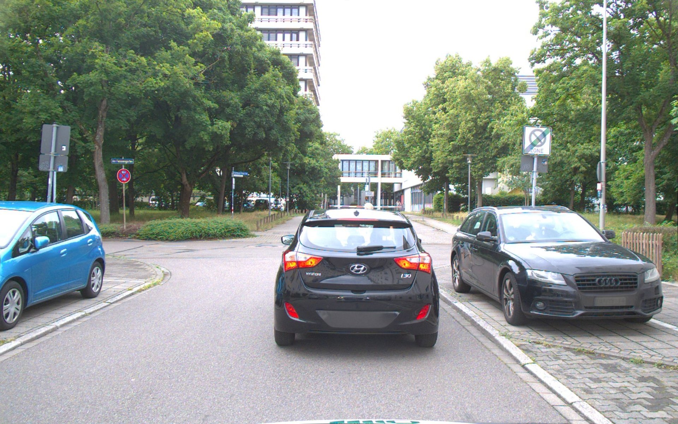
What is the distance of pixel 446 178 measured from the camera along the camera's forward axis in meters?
52.6

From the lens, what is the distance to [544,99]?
26.6 m

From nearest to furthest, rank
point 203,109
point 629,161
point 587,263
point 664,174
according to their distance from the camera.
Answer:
1. point 587,263
2. point 203,109
3. point 664,174
4. point 629,161

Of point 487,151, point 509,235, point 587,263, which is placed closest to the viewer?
point 587,263

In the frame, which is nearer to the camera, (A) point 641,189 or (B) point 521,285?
(B) point 521,285

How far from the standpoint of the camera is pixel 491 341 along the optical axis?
21.5 feet

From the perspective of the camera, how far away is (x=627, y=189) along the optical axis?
3343cm

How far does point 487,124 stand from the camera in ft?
143

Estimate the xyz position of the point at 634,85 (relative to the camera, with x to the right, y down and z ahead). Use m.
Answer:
(12.84, -5.19, 25.27)

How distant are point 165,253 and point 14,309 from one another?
11.2m

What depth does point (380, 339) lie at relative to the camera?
228 inches

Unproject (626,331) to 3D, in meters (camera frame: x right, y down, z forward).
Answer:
(3.27, 1.36, 6.61)

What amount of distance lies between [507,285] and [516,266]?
1.68ft

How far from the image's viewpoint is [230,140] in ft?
111

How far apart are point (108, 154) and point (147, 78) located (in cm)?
635

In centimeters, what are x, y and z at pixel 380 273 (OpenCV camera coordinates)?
(36, 62, 573)

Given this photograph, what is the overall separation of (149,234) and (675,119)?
20032mm

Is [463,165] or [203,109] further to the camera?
[463,165]

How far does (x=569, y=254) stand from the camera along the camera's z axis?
22.7 ft

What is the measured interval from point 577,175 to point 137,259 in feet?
113

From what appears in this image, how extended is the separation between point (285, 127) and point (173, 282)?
65.9 feet

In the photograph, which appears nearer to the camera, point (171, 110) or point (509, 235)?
point (509, 235)

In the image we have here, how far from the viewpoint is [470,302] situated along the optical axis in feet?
28.9
